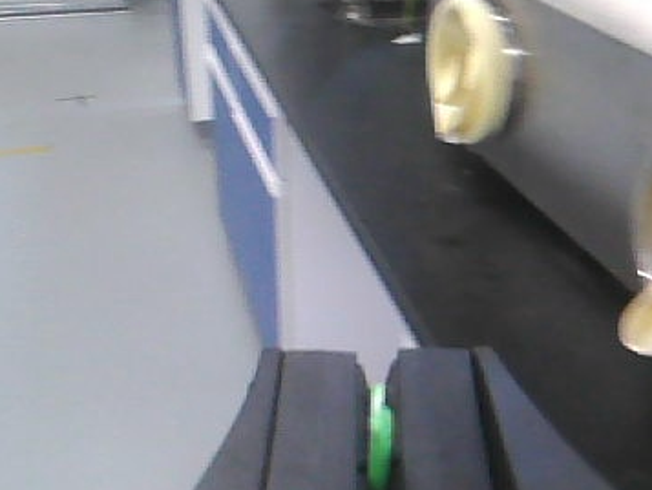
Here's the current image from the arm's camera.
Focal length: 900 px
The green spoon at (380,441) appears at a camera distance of 10.2 cm.
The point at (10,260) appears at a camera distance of 227.5 cm.
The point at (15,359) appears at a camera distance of 193.3 cm.
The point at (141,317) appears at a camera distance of 206.2 cm.
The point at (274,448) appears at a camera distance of 9.9 cm.
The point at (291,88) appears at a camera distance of 122.1 cm.
